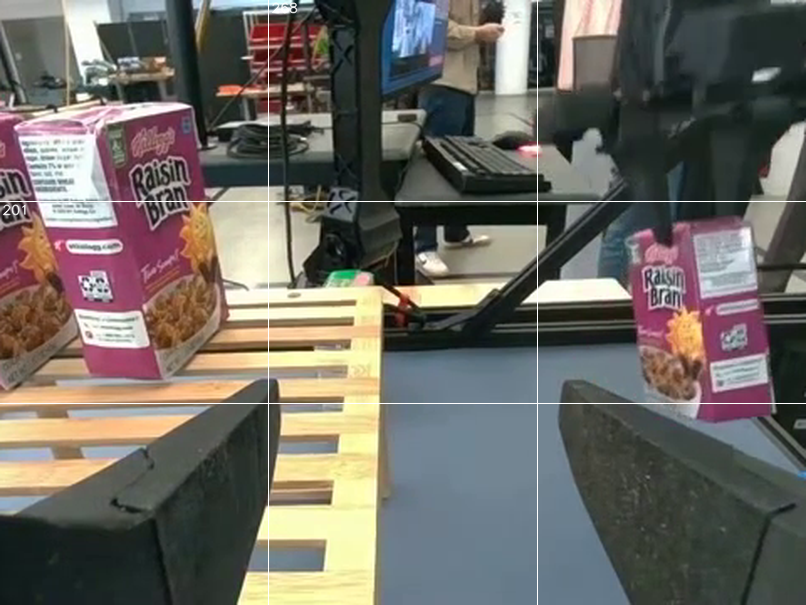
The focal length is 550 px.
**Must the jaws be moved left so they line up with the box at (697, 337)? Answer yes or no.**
no

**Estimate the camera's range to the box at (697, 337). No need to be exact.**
321 millimeters

